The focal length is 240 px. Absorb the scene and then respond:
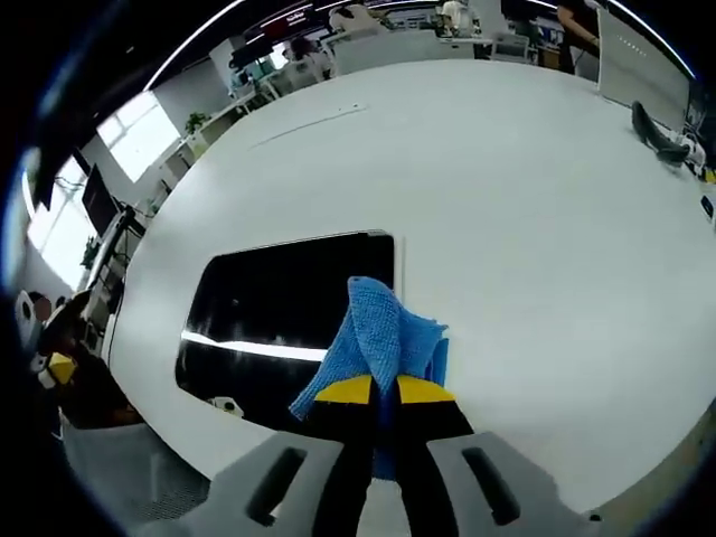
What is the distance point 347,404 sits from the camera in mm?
79

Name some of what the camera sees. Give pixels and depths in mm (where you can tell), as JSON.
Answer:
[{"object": "mirror", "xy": [280, 313]}, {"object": "blue cleaning cloth", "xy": [380, 336], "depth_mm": 109}]

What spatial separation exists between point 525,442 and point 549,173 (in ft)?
0.818

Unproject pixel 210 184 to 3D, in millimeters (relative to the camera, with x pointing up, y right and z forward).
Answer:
(191, -342, 397)

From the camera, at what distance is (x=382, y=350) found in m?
0.106

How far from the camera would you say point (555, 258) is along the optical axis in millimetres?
139

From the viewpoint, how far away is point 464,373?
0.122m

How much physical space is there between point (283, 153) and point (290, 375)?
34.7 centimetres

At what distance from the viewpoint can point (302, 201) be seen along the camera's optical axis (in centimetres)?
24.5

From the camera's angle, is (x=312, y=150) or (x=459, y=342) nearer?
(x=459, y=342)

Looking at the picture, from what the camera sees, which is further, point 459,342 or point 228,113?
point 228,113

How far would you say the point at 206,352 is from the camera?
169 mm

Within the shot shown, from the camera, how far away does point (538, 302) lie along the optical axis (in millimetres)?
129

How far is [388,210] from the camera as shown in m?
0.202

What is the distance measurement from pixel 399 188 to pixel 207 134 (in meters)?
4.183

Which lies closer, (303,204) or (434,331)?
(434,331)

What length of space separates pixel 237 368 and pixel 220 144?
2.628 ft

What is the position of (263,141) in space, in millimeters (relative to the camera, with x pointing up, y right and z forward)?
(289, -234, 422)
